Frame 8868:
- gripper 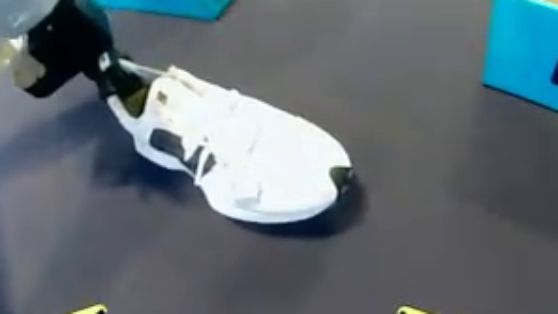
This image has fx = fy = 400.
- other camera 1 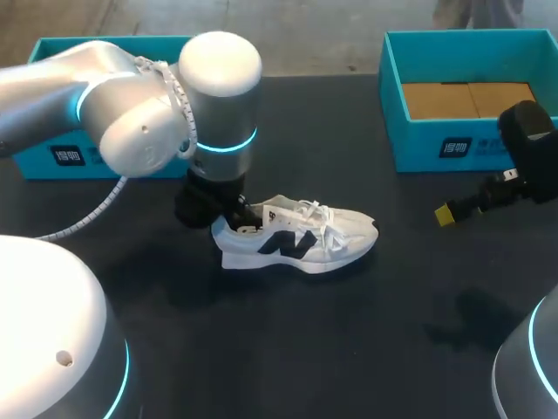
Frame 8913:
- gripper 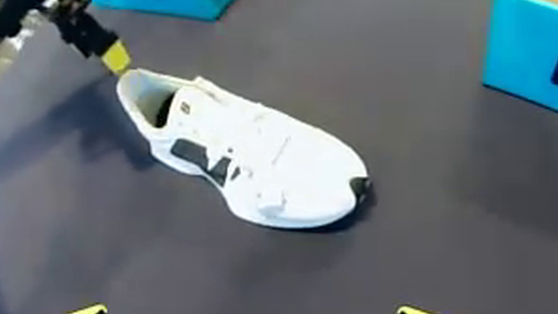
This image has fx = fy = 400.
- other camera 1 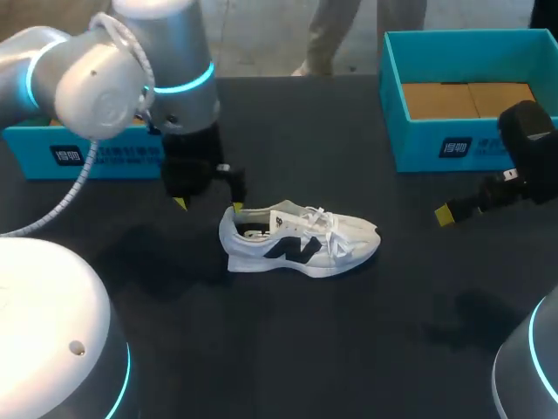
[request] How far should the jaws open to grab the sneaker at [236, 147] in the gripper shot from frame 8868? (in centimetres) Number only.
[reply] 11.1
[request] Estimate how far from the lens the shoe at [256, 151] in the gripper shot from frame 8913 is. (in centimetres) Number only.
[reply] 38.1
